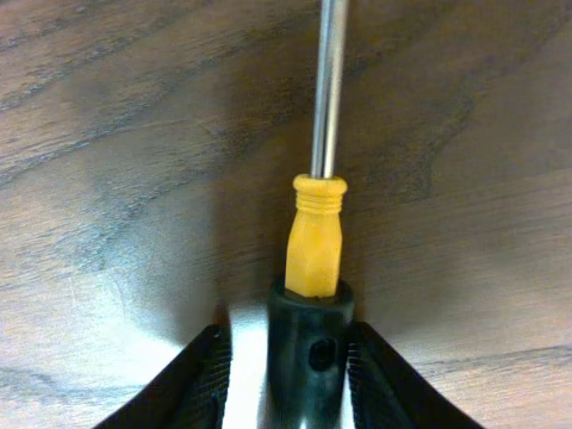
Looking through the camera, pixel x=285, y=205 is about 8.6 centimetres away.
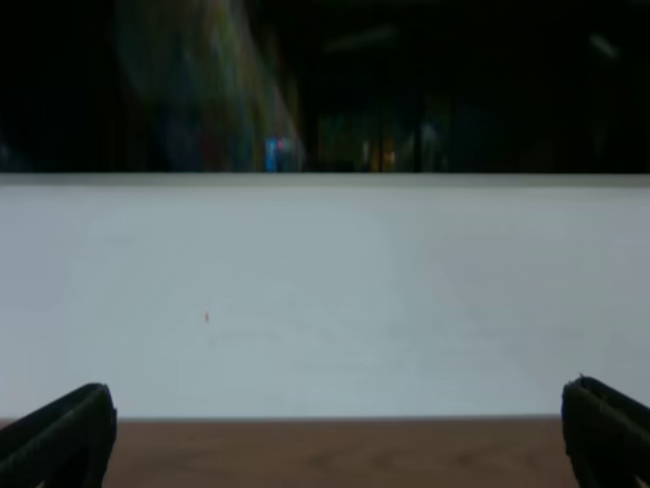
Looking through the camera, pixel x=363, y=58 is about 65.9 centimetres away.
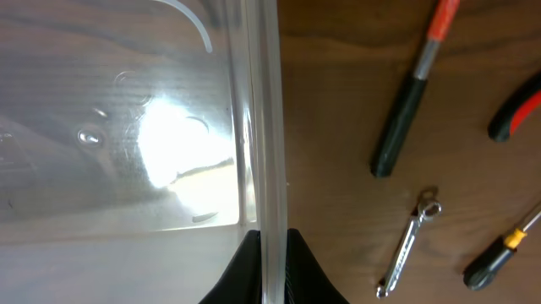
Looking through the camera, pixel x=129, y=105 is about 16.7 centimetres away.
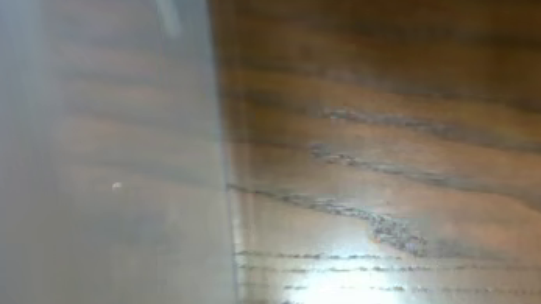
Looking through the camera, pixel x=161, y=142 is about 15.2 centimetres away.
